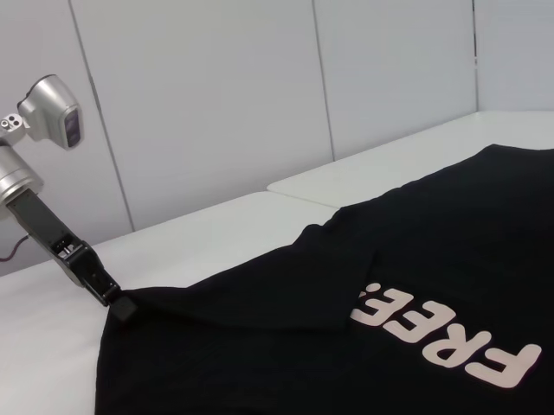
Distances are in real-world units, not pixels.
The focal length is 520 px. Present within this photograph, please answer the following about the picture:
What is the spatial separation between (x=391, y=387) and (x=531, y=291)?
16.1cm

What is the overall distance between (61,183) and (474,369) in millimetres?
631

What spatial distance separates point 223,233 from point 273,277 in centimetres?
19.2

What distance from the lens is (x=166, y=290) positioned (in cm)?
53.5

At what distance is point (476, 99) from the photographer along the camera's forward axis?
1173mm

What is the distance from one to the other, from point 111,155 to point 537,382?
656mm

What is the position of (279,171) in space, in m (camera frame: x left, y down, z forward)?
(0.006, -0.068, 0.954)

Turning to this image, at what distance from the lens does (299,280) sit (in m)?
0.518

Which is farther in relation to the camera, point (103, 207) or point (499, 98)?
point (499, 98)

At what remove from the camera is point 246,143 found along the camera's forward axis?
0.906 meters

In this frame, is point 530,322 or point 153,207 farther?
point 153,207

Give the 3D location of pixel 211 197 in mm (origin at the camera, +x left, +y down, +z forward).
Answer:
(121, -19, 895)

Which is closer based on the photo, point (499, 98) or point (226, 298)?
point (226, 298)

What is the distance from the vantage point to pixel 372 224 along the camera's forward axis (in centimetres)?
63.5

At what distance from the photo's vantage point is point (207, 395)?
1.199ft

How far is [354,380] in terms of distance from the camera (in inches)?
14.16

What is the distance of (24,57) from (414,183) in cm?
56.7

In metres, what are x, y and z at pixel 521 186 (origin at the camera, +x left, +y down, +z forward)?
(-0.305, -0.029, 0.675)

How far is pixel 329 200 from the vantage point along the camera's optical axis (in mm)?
765

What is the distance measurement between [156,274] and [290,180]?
14.38 inches

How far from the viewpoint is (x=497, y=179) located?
71.9 centimetres

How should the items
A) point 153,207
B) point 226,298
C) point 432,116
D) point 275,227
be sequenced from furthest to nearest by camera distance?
point 432,116 > point 153,207 > point 275,227 > point 226,298

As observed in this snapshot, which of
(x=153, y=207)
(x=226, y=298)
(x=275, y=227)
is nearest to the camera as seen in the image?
(x=226, y=298)
